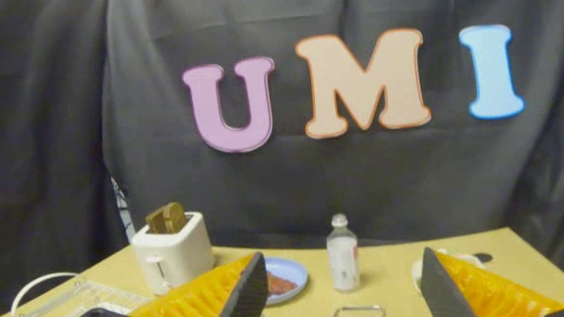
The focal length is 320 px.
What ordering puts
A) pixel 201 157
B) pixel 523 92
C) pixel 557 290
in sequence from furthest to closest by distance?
pixel 201 157, pixel 523 92, pixel 557 290

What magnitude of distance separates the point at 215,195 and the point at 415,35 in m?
0.844

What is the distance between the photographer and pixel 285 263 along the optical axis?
2.464 feet

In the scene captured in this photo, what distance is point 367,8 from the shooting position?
0.838 meters

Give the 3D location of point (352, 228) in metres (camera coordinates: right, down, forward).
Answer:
(0.207, 0.248, 0.944)

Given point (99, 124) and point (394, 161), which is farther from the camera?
point (99, 124)

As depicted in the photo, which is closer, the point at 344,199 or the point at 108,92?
the point at 344,199

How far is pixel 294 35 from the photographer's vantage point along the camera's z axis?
90.1 centimetres

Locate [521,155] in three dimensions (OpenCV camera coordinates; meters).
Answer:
(0.672, 0.004, 0.737)

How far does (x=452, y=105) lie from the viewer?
810 millimetres

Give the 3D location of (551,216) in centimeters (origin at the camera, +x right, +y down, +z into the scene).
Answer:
(80.8, 23.4, 72.4)

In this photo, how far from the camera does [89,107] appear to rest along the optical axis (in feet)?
3.493

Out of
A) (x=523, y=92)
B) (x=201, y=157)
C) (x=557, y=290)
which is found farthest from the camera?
(x=201, y=157)

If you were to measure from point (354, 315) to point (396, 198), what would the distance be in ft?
1.745

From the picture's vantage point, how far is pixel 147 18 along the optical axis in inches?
40.29

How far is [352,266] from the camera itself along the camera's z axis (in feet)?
1.981

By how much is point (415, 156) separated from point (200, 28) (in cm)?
83.1

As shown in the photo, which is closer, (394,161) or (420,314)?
(420,314)

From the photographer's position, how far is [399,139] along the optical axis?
86.7 cm

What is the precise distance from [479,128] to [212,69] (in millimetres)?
844

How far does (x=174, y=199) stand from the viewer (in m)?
1.090

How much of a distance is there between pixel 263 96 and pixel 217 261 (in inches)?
22.03

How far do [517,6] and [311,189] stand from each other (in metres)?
0.947
